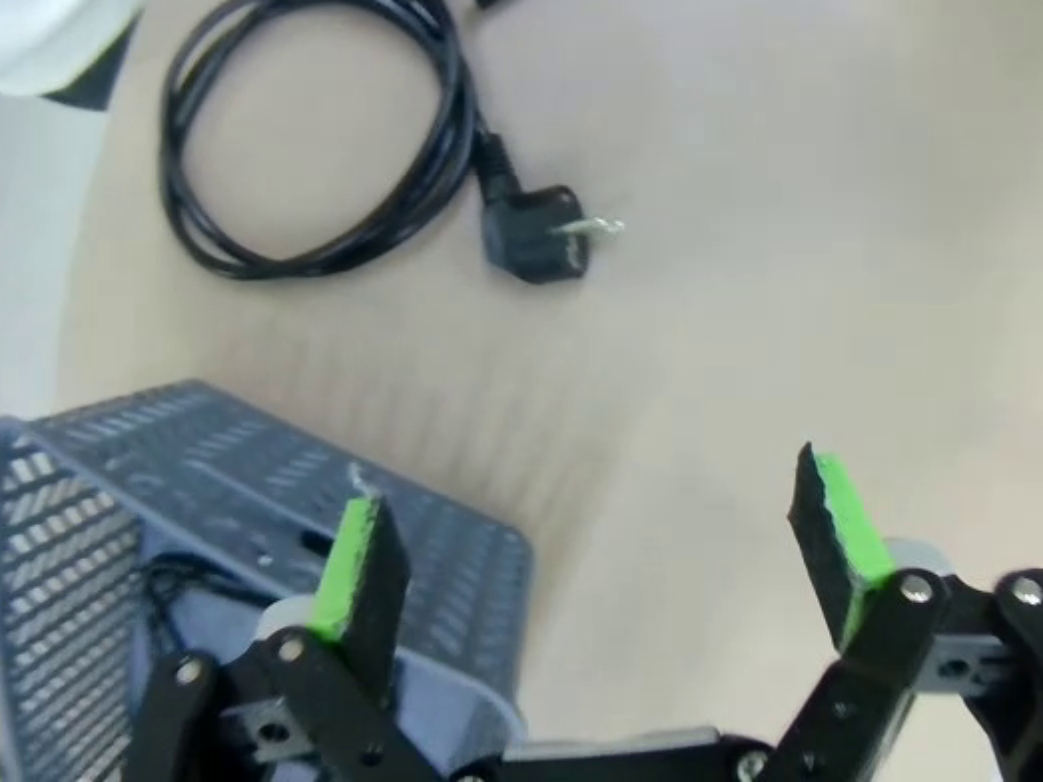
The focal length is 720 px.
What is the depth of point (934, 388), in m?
0.307
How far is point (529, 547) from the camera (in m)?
0.318
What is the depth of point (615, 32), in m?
0.290
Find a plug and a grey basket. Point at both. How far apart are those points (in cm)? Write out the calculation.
Plug: at (539, 232), depth ≈ 27.4 cm
Grey basket: at (184, 467), depth ≈ 23.1 cm
Gap across the image ≈ 15.7 cm
Depth gap = 27.4 - 23.1 = 4.3 cm
Total distance = √(gap across the image² + depth gap²) = √(15.7² + 4.3²) = 16.3 cm
